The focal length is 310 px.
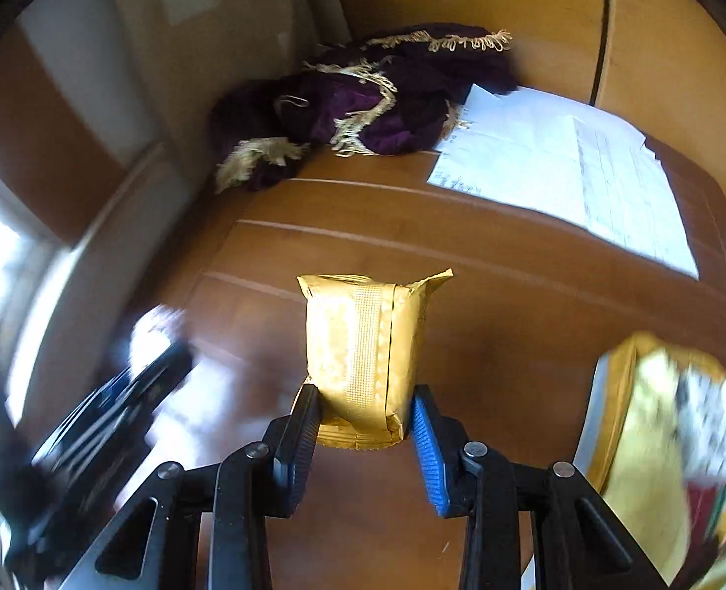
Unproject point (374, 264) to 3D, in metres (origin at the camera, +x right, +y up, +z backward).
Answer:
(0.009, 0.023, -0.228)

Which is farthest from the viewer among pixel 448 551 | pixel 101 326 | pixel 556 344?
pixel 101 326

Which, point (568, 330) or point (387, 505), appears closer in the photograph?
point (387, 505)

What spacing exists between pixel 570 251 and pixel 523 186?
7.7 centimetres

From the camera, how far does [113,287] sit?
26.2 cm

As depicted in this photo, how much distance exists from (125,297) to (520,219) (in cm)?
41.9

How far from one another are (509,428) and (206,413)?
21.0 centimetres

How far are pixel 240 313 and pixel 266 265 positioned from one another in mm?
47

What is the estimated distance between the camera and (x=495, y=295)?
0.647ft

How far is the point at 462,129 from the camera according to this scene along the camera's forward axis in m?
0.294

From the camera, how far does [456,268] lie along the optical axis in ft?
0.699

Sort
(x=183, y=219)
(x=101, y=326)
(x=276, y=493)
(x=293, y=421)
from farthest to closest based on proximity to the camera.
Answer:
(x=183, y=219) → (x=101, y=326) → (x=293, y=421) → (x=276, y=493)

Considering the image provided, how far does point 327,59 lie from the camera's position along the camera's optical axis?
0.318 m

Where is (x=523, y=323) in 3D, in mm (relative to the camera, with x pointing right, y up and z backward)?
(108, -18, -184)

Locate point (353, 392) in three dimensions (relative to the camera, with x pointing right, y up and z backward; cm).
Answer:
(-0.3, -3.4, -10.4)

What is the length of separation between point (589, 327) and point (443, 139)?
234 mm

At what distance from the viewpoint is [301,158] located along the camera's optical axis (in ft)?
1.032

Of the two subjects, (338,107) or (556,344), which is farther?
(338,107)

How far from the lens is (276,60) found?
0.972ft

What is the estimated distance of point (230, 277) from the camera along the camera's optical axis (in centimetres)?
25.2

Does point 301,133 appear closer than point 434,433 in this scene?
No

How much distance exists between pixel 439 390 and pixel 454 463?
113mm

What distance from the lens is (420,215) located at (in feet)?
0.797
